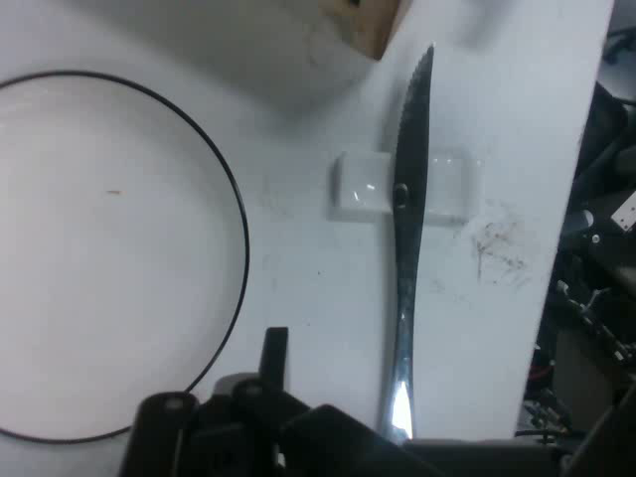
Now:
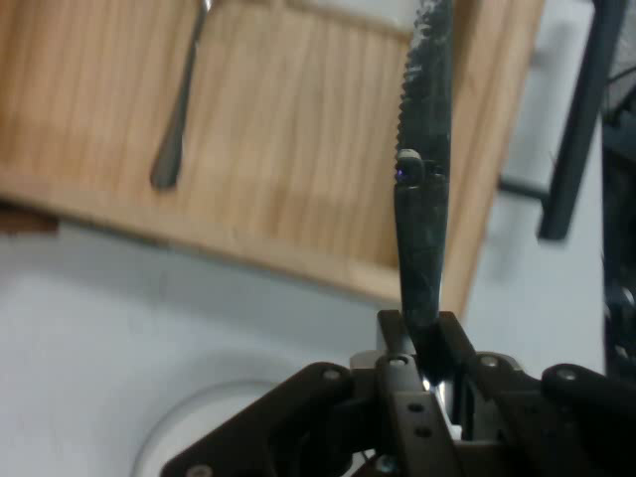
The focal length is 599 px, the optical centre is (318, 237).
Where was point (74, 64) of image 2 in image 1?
out of view
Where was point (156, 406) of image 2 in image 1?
out of view
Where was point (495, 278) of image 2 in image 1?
[461, 40]
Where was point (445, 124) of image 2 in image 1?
moved
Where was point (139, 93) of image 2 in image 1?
out of view
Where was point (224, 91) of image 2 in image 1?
out of view
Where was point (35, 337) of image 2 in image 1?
out of view
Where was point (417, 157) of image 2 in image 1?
moved
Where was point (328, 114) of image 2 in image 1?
out of view
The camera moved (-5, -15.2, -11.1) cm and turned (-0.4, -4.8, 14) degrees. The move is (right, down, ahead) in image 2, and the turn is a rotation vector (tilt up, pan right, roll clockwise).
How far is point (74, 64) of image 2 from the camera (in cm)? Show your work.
Same point in image 1: out of view, so can't triangulate
Estimated depth ≈ 44.3 cm
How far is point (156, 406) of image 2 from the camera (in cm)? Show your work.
Same point in image 1: out of view, so can't triangulate
Estimated depth ≈ 43.9 cm
